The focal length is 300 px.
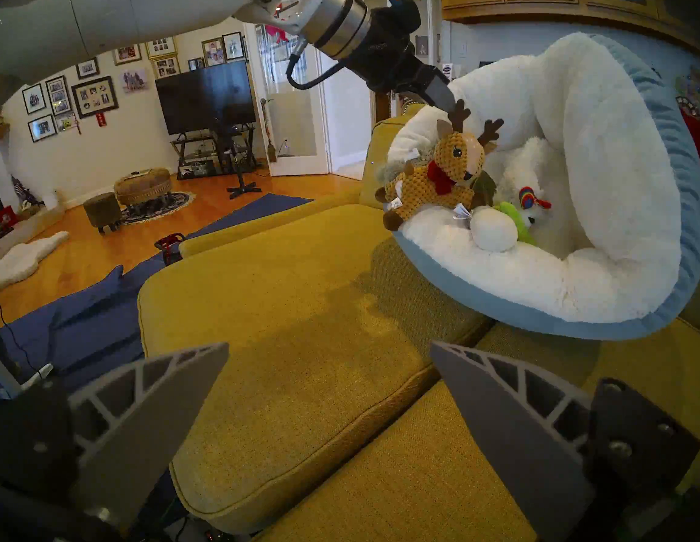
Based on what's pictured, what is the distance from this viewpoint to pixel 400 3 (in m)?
0.315

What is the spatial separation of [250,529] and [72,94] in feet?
17.602

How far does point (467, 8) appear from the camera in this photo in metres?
1.472

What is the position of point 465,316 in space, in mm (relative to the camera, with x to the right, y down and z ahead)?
(184, 72, 473)

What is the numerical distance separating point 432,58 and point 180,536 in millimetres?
2837

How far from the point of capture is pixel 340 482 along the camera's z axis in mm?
287

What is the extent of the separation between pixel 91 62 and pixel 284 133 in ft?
9.928

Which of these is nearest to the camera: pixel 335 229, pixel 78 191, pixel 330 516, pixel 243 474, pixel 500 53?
pixel 330 516

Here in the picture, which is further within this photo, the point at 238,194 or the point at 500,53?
the point at 238,194

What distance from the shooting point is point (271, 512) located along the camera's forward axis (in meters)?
0.309

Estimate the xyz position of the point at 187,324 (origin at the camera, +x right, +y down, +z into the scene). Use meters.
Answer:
(-0.271, 0.091, 0.467)

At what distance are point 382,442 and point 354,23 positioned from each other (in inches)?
18.39

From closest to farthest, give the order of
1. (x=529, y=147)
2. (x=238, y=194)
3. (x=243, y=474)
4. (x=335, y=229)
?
(x=243, y=474)
(x=529, y=147)
(x=335, y=229)
(x=238, y=194)

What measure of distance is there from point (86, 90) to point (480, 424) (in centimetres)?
545.6

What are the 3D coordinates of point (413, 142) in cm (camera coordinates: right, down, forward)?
(11.3, -22.7, 51.6)

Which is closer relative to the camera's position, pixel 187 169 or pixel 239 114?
pixel 239 114

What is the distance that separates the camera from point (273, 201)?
2.852 meters

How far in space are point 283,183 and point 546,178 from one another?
3.325m

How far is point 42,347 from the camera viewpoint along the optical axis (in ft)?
4.183

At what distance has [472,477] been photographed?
26.1cm

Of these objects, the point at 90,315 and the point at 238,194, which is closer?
the point at 90,315

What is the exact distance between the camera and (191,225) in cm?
262.9

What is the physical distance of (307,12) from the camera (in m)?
0.275
